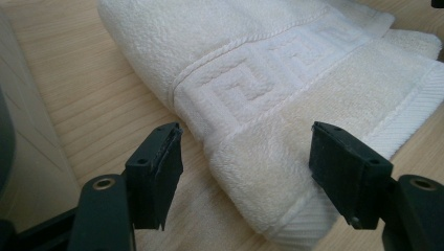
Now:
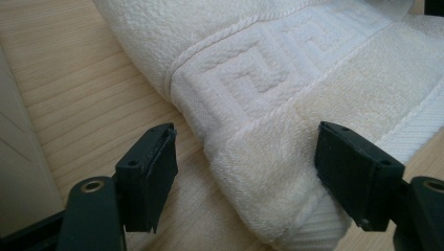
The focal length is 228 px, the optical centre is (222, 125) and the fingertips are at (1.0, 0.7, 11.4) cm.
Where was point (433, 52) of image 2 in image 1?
[408, 65]
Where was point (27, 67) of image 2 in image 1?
[53, 90]
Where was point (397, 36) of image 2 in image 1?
[375, 51]
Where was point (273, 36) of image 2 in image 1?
[260, 53]
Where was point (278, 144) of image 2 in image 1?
[266, 144]
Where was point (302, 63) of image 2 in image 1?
[286, 76]
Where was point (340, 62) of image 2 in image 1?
[321, 74]
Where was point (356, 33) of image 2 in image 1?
[336, 50]
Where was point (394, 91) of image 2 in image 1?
[371, 98]
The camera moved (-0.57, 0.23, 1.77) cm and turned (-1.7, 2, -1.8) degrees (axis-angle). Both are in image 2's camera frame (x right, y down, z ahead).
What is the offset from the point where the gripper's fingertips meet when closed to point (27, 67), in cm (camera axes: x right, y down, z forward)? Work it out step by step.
In image 1: (53, 90)
Lens distortion: small
Without the rotation = (53, 90) rotated by (1.7, -2, 1.8) degrees = (41, 76)
Disparity in x = 41 - 27 = 14 px
Pixels from centre = 41 - 222 = -181 px
Depth = (focal length * move right - pixels from centre * move ahead) / disparity = (228 * (-0.57) - (-181) * 1.77) / 14 = (-129.96 - (-320.37)) / 14 = 190.41 / 14 = 13.6 cm
Right of the camera = (x - centre x) * depth / focal length = (27 - 222) * 13.6 / 228 = -11.6 cm
Down from the camera = (y - centre y) * depth / focal length = (67 - 125) * 13.6 / 228 = -3.5 cm
Offset = (right, down, depth) - fingertips = (-11.6, -3.5, 13.6) - (1.0, 0.7, 11.4) = (-12.6, -4.2, 2.2) cm
Between the fingers? no
